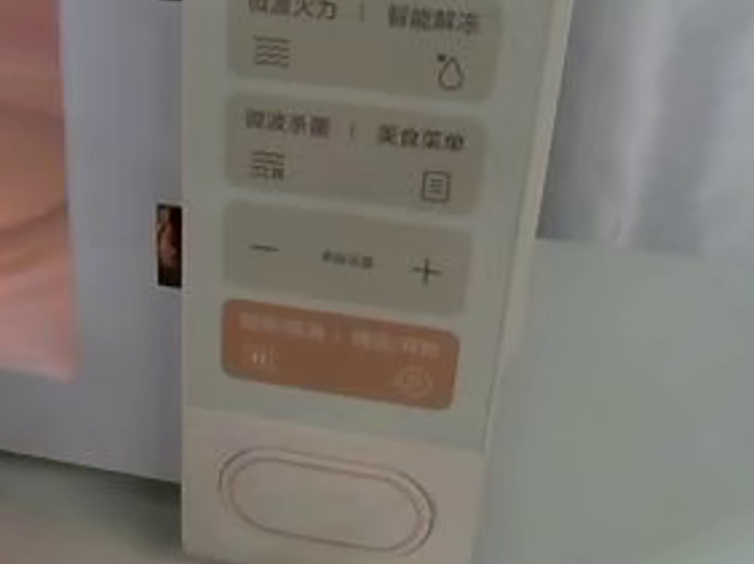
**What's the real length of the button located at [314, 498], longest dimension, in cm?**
5.7

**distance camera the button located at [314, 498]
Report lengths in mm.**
281

